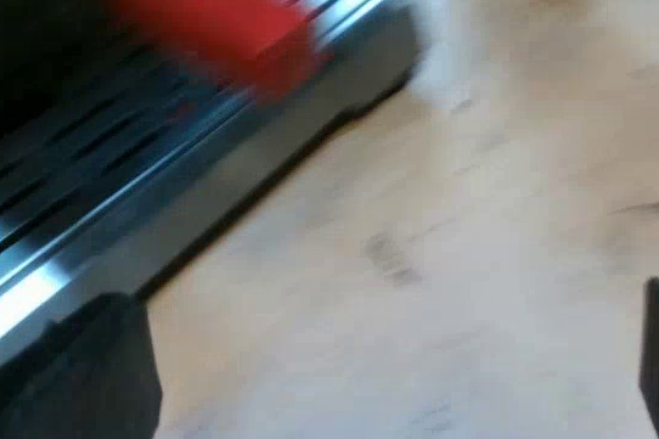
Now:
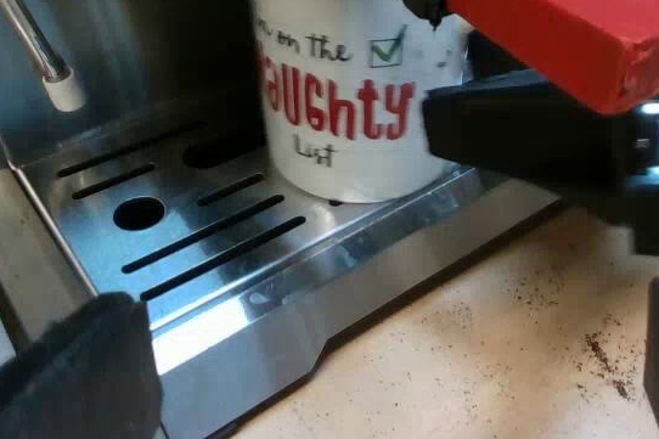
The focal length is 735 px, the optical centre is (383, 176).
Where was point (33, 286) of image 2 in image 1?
out of view
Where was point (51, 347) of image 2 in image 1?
on the gripper
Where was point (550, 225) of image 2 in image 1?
[323, 149]
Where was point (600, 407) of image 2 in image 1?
[378, 303]
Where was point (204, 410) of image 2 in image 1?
hidden
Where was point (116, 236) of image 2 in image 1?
out of view
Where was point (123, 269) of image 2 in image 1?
out of view
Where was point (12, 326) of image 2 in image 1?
out of view
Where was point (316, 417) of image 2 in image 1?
hidden
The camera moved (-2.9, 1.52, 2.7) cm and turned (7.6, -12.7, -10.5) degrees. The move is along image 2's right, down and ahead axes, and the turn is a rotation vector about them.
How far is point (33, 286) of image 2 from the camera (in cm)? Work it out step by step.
In image 1: out of view, so can't triangulate
Depth by eye ≈ 26.0 cm
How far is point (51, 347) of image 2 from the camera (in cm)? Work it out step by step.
In image 1: it moves with the camera, so can't triangulate
Depth by eye ≈ 9.7 cm
